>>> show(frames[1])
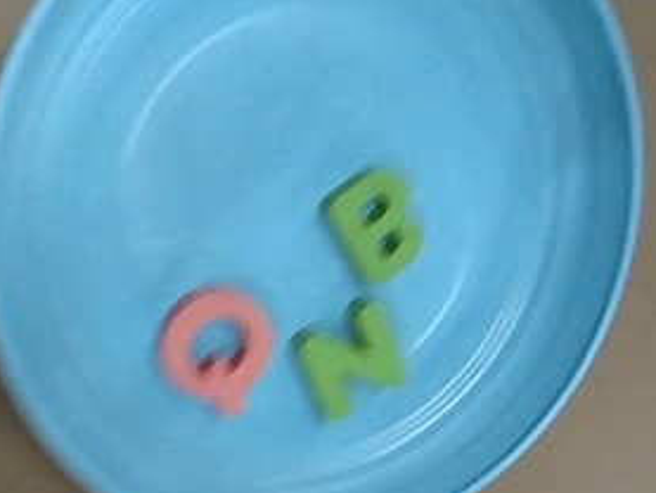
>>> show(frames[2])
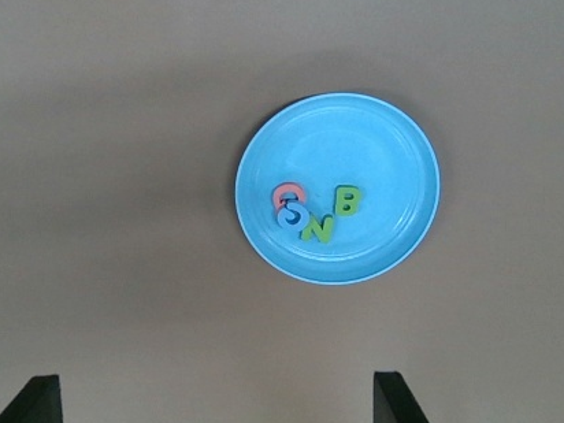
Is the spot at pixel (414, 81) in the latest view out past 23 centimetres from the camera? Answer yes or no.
Yes
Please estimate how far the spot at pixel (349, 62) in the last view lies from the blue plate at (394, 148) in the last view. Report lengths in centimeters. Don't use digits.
Nine centimetres
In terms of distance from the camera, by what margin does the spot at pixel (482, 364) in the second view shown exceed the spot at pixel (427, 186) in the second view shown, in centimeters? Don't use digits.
Ten centimetres
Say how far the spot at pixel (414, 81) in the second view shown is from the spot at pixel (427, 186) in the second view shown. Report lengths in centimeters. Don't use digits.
Ten centimetres
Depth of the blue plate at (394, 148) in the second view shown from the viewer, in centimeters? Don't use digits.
Fifty-two centimetres
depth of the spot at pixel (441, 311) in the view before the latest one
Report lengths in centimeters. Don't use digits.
Thirty centimetres
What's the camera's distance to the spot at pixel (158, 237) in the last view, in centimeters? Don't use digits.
Fifty-six centimetres
